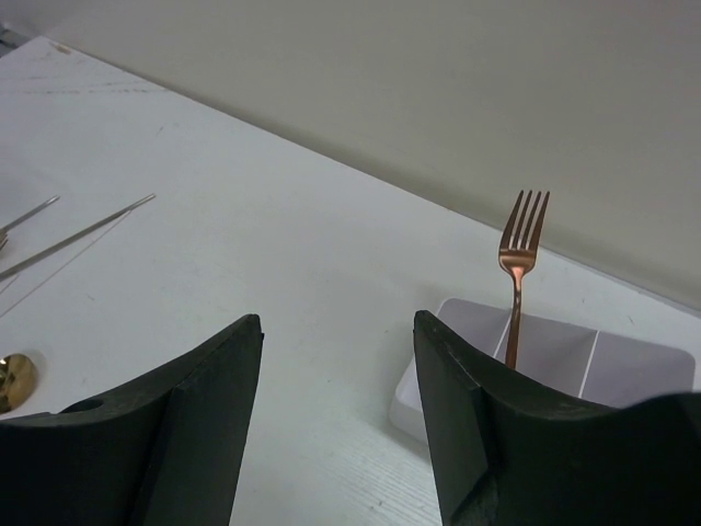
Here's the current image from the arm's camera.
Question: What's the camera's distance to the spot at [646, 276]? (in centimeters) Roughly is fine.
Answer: Maybe 43 centimeters.

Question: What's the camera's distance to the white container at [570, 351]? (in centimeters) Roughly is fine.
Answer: Maybe 30 centimeters.

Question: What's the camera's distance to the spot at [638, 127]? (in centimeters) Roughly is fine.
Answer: Maybe 33 centimeters.

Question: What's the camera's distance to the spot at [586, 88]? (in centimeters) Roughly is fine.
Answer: Maybe 32 centimeters.

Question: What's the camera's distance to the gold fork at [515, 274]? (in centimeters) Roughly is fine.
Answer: Maybe 30 centimeters.

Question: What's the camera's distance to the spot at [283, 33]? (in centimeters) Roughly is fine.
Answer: Maybe 42 centimeters.

